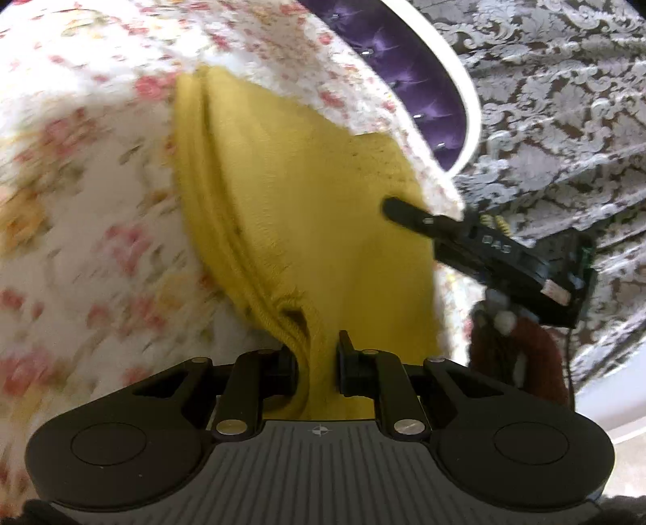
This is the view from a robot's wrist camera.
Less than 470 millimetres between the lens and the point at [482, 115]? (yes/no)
No

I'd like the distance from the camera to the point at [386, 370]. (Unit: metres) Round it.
It's about 0.09 metres away.

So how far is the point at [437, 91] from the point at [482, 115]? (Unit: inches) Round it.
roughly 7 inches

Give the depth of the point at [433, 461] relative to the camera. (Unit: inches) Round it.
I'd say 2 inches.

